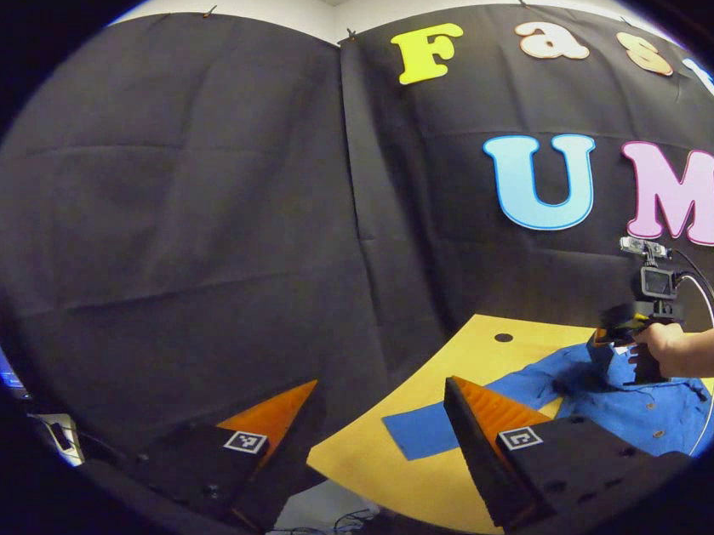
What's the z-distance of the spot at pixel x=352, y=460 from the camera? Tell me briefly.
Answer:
I'd say 333 mm.
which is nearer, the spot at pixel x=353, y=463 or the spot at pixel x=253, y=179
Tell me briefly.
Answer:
It looks like the spot at pixel x=353, y=463 is nearer.
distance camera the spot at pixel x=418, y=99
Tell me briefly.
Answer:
Approximately 753 mm.
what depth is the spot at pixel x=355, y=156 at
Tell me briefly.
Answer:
Its depth is about 907 mm.
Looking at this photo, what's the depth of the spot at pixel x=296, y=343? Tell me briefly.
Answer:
Estimated at 768 mm.
